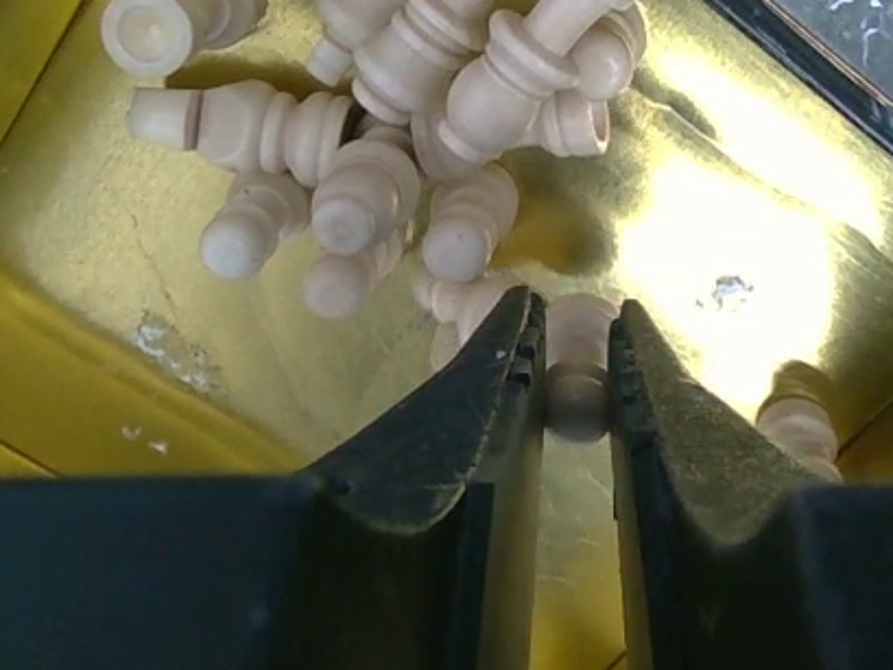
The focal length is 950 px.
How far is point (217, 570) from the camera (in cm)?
3.1
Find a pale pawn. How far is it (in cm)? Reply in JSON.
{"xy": [474, 204], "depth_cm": 16.0}
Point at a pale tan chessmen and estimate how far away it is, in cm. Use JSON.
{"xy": [186, 14], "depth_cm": 13.5}
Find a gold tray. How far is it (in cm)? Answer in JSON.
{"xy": [5, 335], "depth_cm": 18.9}
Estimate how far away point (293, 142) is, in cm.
15.9
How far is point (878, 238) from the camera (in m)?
0.179
